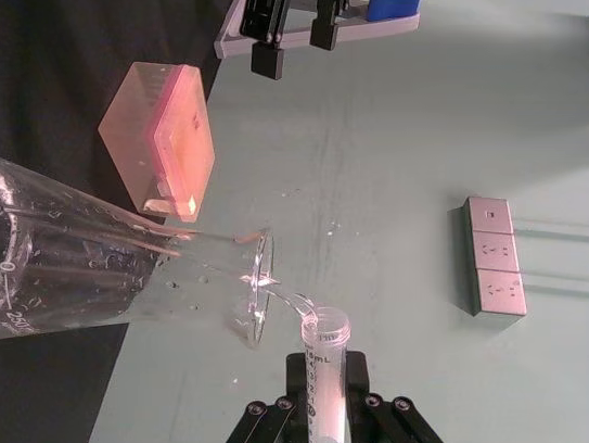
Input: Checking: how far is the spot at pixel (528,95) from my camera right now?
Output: 43.3 in.
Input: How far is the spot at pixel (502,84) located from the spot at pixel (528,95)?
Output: 2.8 in.
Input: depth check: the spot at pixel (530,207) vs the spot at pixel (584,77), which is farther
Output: The spot at pixel (584,77).
